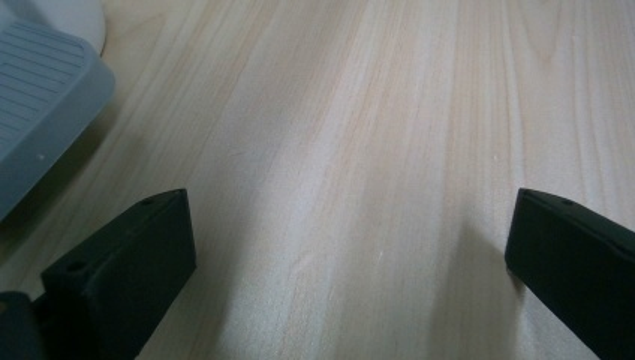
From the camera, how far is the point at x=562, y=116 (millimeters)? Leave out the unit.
122

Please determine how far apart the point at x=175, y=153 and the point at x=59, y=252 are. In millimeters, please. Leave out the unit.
45

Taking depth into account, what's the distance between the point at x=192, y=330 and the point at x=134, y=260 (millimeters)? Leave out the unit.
36

